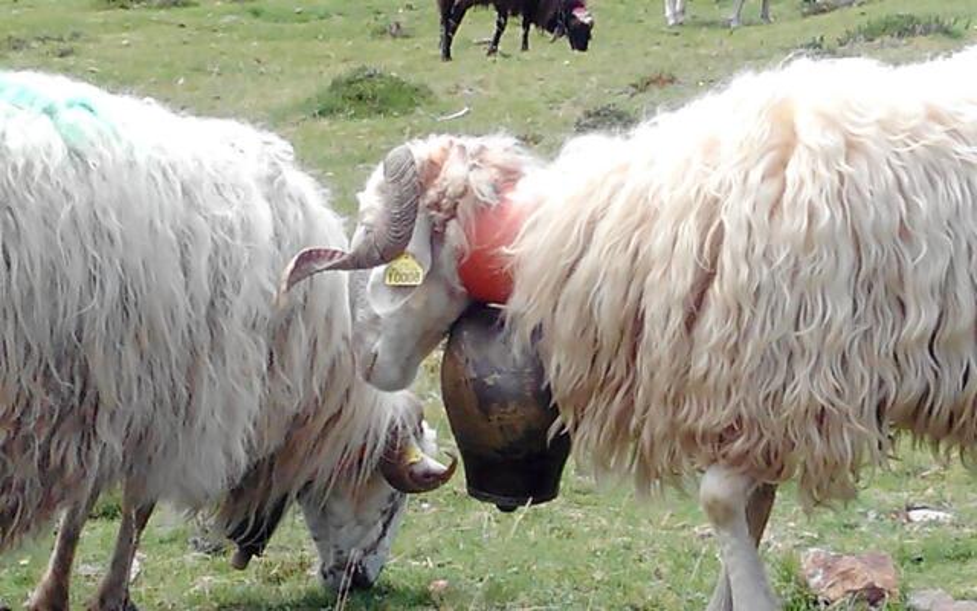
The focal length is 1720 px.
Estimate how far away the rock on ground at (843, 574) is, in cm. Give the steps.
Opposite edges: (800, 574), (898, 577)
Actual size ≈ 28.2 cm
Size in pixels = √((898 - 800)² + (577 - 574)²) = 98 px
Distance = focal length × actual size / size in pixels = 1720 × 28.2 / 98 = 494.9 cm
